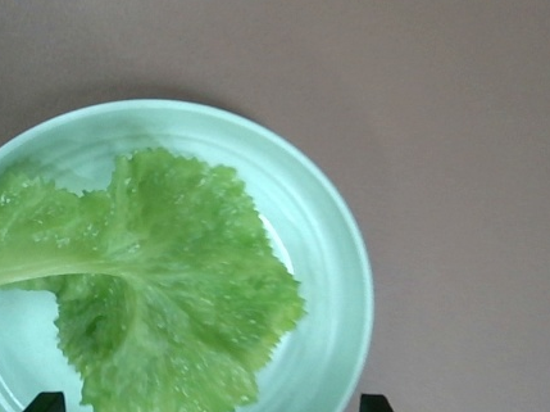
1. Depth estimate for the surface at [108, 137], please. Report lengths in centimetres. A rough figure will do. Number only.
20
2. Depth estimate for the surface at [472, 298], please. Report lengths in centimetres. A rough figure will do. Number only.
28
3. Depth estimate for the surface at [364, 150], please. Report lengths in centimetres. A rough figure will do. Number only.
25
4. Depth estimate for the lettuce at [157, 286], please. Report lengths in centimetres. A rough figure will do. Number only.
21
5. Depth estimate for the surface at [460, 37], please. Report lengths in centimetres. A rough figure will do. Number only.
25
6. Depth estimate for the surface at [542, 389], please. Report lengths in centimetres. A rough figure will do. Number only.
31
